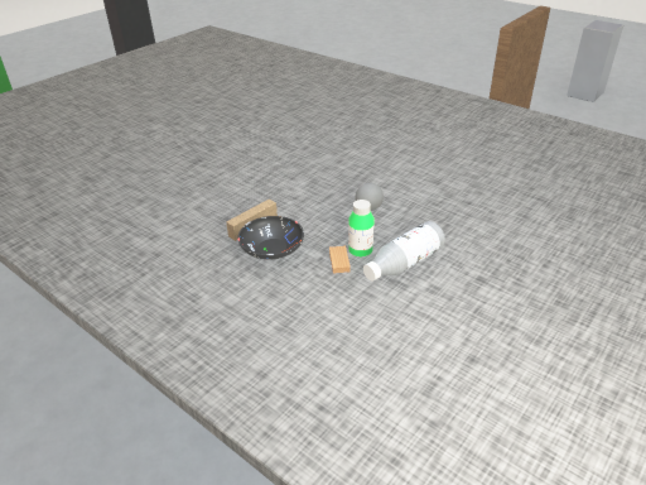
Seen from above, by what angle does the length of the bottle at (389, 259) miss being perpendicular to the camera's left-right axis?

51 degrees

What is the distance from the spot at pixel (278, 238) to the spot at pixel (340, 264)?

14.7 cm

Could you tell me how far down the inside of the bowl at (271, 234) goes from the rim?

2.9 cm

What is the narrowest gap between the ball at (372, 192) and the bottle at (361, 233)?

8.4 cm

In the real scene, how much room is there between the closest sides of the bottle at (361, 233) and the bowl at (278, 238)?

8.1 cm

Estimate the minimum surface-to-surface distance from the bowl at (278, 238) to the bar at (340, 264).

4.9 cm

